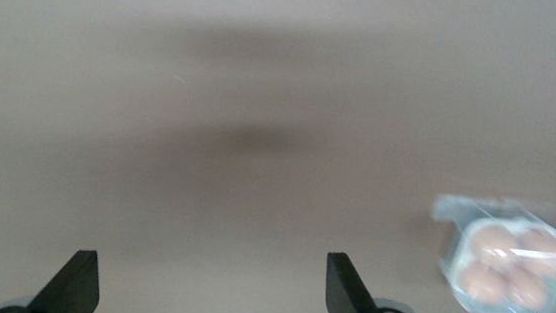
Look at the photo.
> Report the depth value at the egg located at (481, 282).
410mm.
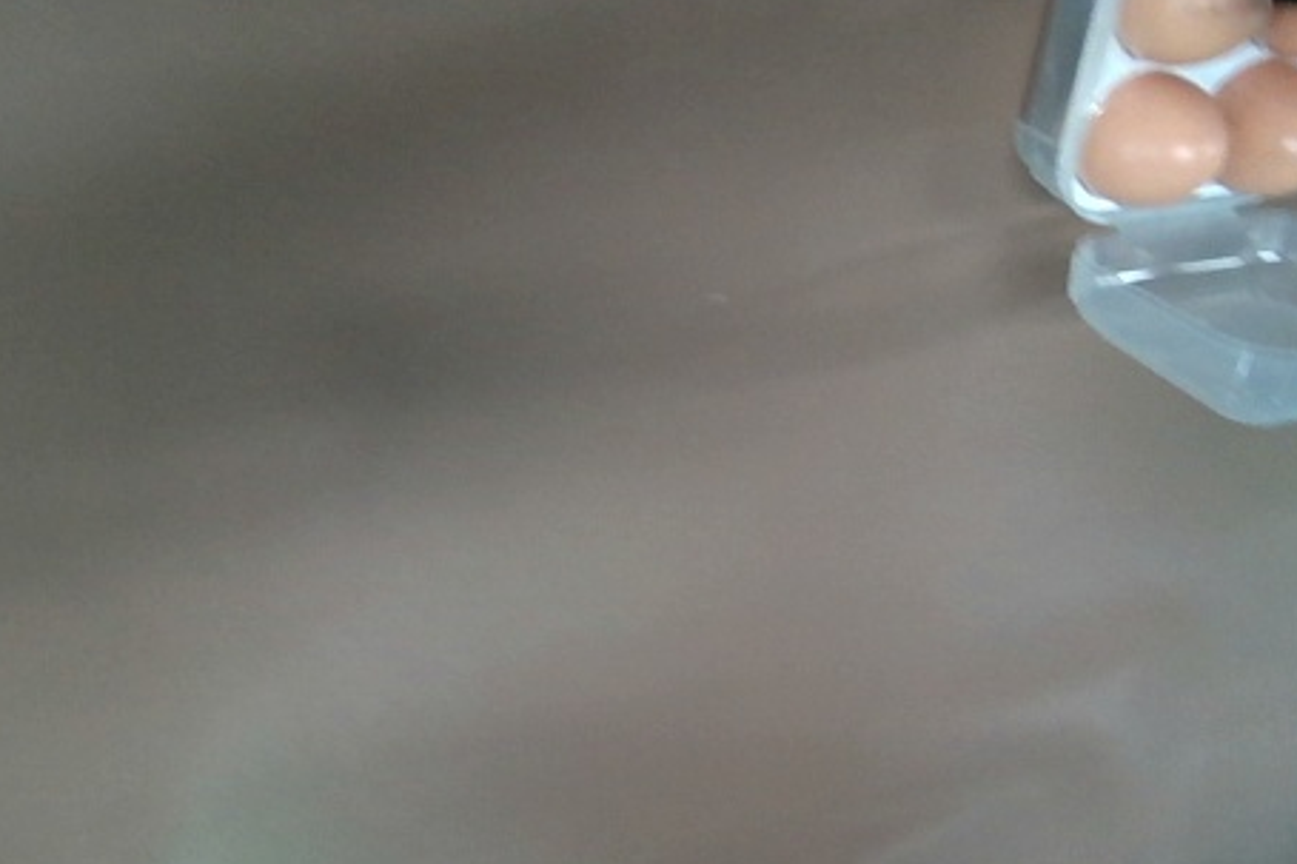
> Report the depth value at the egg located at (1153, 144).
351mm.
